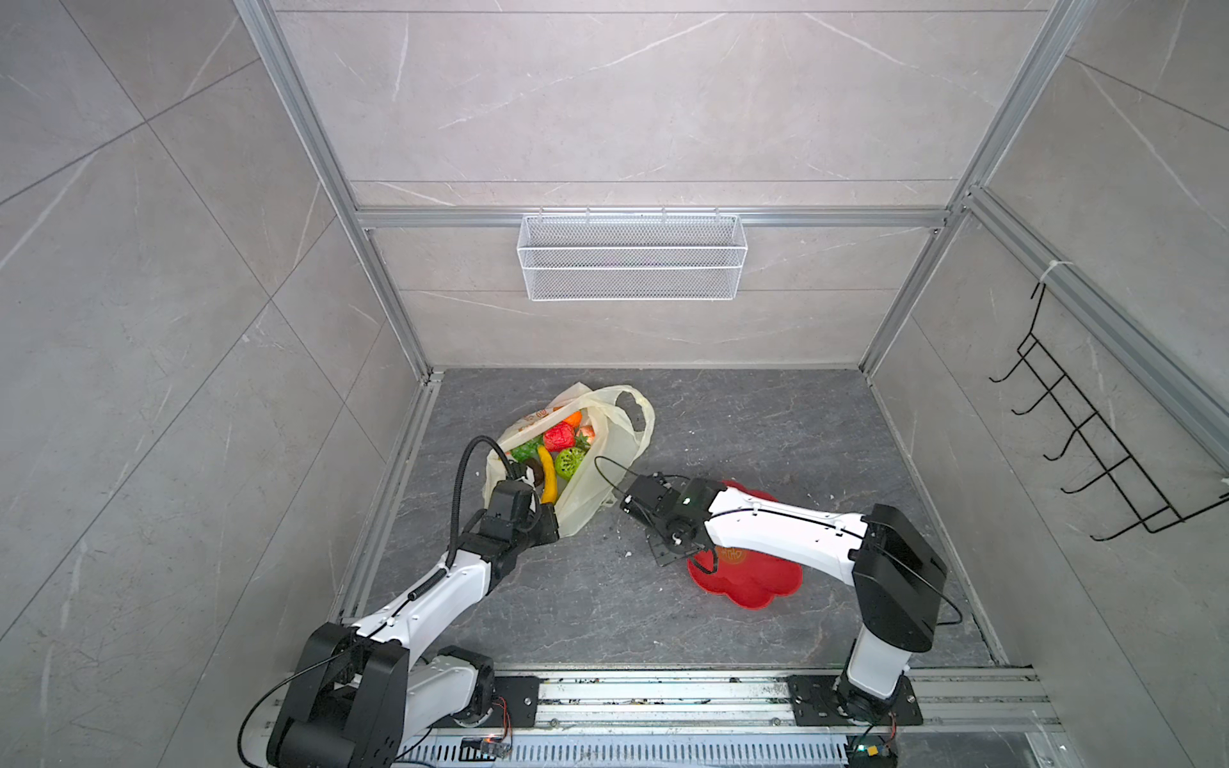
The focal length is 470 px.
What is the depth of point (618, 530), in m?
0.944
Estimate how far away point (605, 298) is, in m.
0.959
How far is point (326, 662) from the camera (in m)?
0.421
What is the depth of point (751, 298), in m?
1.095
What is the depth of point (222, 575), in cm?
65.5
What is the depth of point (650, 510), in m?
0.671
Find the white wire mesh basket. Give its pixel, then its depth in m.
(593, 268), 0.945 m
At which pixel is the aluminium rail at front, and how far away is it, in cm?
(650, 704), 76.1 cm
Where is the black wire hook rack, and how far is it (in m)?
(1088, 424), 0.686 m
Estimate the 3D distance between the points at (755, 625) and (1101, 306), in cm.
70.3
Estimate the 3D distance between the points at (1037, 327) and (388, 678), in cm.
102.8
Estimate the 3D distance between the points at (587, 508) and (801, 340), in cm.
70.2
